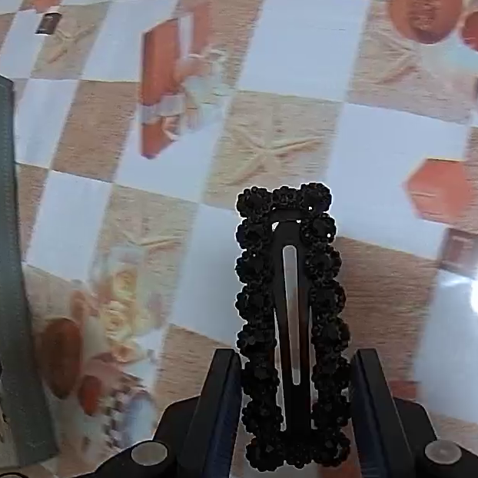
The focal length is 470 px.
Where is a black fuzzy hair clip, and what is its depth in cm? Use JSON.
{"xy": [277, 219], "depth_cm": 12.6}
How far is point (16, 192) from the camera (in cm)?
30.1
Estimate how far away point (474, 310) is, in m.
0.199
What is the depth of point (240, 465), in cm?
22.4
